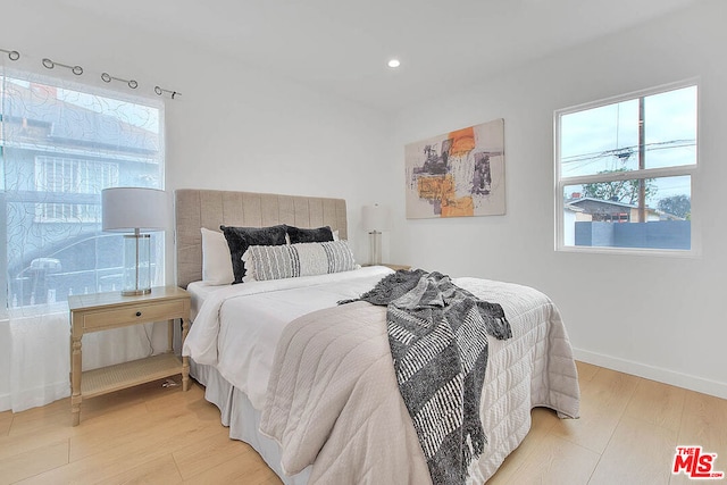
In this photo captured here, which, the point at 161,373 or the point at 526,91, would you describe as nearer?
the point at 161,373

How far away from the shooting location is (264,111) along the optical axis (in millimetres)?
3129

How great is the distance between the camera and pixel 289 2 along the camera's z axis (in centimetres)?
218

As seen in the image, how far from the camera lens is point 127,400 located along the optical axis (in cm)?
216

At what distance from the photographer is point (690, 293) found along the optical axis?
2305 millimetres

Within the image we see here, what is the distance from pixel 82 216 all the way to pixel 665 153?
408 cm

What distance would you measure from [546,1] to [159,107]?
9.17 ft

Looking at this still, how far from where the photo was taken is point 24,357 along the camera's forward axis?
204 cm

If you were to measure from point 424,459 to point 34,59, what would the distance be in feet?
9.91

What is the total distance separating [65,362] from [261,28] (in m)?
2.66

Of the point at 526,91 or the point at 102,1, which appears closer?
the point at 102,1

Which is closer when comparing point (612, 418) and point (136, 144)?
point (612, 418)

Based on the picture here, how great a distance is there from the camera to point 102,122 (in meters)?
2.28

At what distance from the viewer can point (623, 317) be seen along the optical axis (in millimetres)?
2586

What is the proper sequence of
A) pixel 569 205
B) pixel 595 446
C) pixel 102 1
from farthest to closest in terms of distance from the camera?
1. pixel 569 205
2. pixel 102 1
3. pixel 595 446

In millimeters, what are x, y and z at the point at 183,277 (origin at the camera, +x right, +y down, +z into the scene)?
(-1380, 270, 2562)

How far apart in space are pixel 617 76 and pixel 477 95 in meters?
1.15

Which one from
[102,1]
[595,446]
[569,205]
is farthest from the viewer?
[569,205]

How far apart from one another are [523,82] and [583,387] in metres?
2.57

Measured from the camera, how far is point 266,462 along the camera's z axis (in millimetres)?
1562

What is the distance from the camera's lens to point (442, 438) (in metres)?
1.04

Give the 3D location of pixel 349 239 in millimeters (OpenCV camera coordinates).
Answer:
(-165, -40, 3889)

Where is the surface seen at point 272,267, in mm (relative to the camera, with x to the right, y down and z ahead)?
(-655, 179, 2395)
